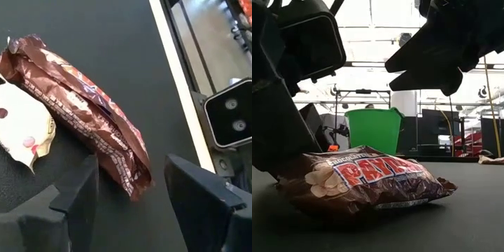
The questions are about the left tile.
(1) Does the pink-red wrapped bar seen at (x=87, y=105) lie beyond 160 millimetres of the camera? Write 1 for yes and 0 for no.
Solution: 0
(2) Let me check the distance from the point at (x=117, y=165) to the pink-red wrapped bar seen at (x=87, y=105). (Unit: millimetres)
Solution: Approx. 30 millimetres
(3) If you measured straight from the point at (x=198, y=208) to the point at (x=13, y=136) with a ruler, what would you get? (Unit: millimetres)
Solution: Approx. 72 millimetres
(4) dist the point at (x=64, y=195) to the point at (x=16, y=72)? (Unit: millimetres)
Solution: Approx. 66 millimetres
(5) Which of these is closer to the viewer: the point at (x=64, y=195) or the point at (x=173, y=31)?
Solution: The point at (x=64, y=195)
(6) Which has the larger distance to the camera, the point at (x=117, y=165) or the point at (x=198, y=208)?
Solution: The point at (x=117, y=165)
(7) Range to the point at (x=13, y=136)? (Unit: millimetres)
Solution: Approx. 86 millimetres
